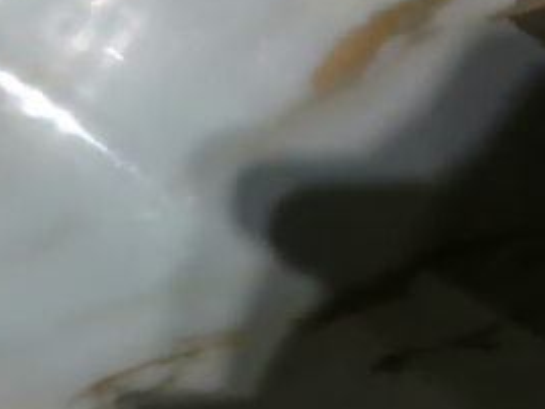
What's the camera depth reading for the spot at column 1, row 203?
A: 931 mm
B: 274 mm
C: 149 mm
D: 505 mm
B: 274 mm
What's the camera depth reading for the spot at column 33, row 318?
A: 278 mm
B: 167 mm
A: 278 mm
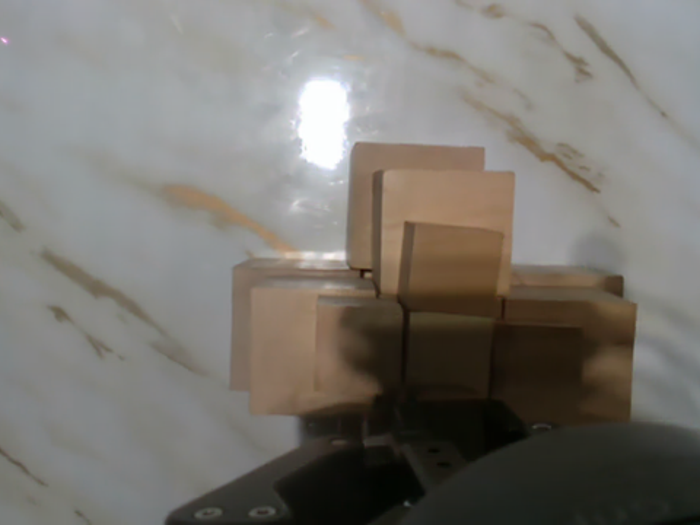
What's the camera depth reading for the spot at column 13, row 98?
A: 169 mm
B: 719 mm
C: 349 mm
C: 349 mm
What's the camera depth reading for the spot at column 126, row 274?
A: 615 mm
B: 357 mm
C: 207 mm
B: 357 mm
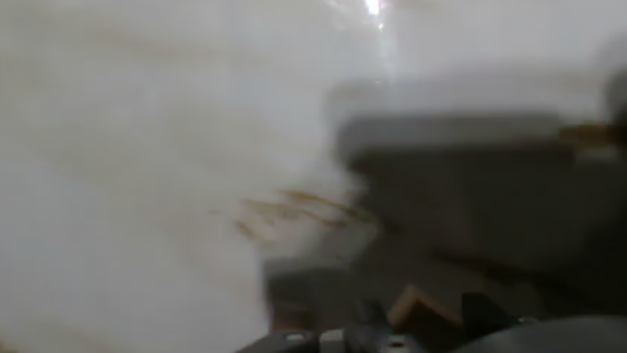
What's the camera depth reading for the spot at column 492, row 195?
A: 550 mm
B: 293 mm
B: 293 mm
What's the camera depth reading for the spot at column 215, row 60?
A: 160 mm
B: 291 mm
C: 957 mm
D: 527 mm
B: 291 mm
